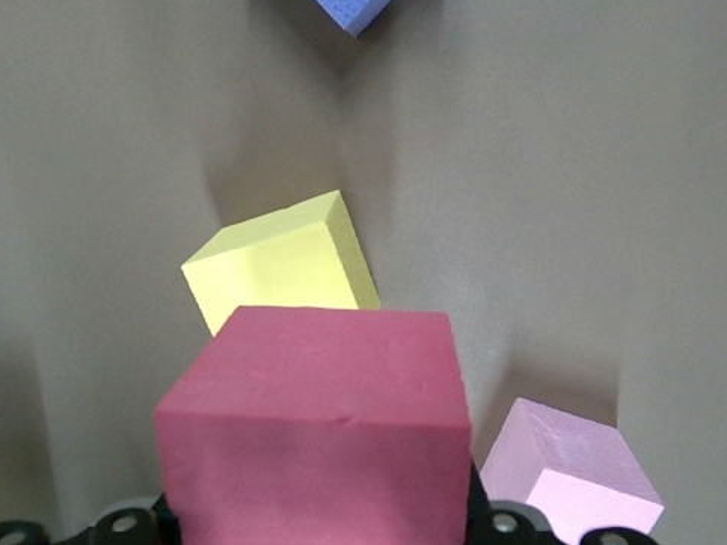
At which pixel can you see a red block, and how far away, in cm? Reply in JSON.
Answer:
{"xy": [312, 464], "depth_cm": 11.2}

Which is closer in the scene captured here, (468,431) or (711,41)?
(468,431)

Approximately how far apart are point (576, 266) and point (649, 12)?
0.385 ft

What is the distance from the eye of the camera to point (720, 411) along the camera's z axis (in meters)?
0.309

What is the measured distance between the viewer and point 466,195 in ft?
0.914

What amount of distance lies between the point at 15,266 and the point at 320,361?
241 mm

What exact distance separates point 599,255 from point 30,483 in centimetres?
34.6

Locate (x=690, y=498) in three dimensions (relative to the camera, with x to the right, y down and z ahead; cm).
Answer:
(18.5, 12.8, 32.7)

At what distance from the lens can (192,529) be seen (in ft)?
0.400

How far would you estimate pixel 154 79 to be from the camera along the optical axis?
26.8cm

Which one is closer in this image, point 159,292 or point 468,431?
point 468,431

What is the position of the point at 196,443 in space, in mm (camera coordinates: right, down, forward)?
(-32, 33, 113)

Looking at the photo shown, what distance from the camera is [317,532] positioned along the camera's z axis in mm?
117

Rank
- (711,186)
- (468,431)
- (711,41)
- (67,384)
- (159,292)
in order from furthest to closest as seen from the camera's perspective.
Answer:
1. (67,384)
2. (159,292)
3. (711,186)
4. (711,41)
5. (468,431)

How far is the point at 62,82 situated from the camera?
271 millimetres

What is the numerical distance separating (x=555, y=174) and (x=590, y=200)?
0.021 meters

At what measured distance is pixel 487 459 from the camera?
0.325m

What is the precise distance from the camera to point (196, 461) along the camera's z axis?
0.115 meters
